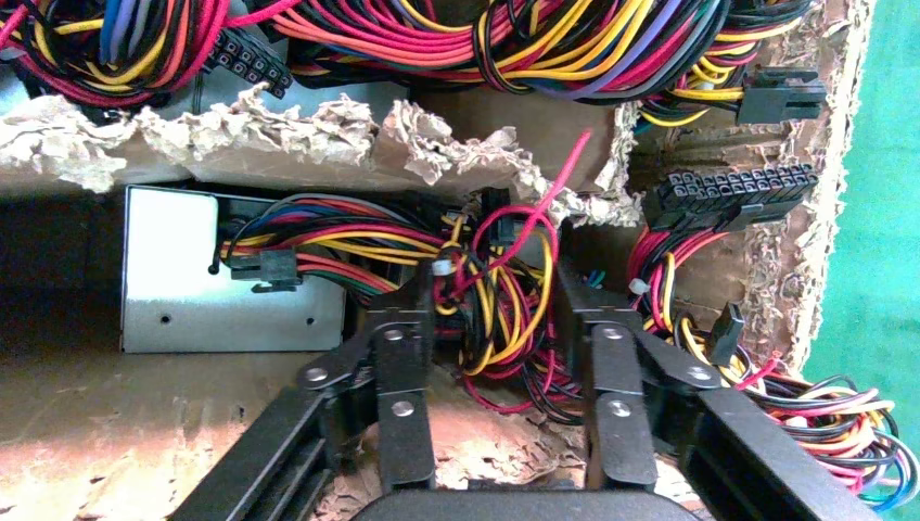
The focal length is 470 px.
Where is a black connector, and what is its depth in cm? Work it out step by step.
Location: (783, 89)
Opposite edges: (781, 67), (781, 121)
Size in the image = 121 - 67 = 54 px
Actual size ≈ 1.4 cm
Depth = focal length * actual size / size in the image = 470 * 1.4 / 54 = 12.2 cm
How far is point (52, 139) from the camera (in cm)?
8.7
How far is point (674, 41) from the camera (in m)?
0.10
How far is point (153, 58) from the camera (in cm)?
10.0
